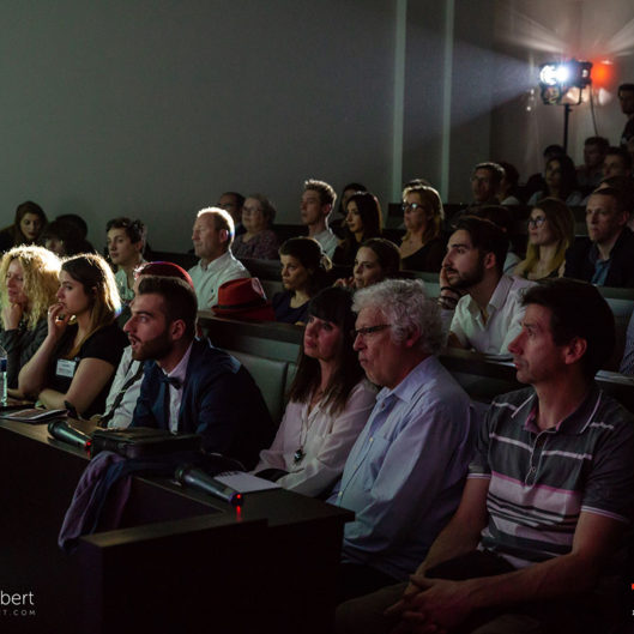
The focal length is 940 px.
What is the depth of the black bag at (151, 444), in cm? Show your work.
Endpoints: (88, 442), (201, 442)
Real size ≈ 24.3 cm
Apparent size = 201 − 88 = 113 px
Depth = focal length × real size ÷ apparent size = 940 × 24.3 ÷ 113 = 202.1 cm
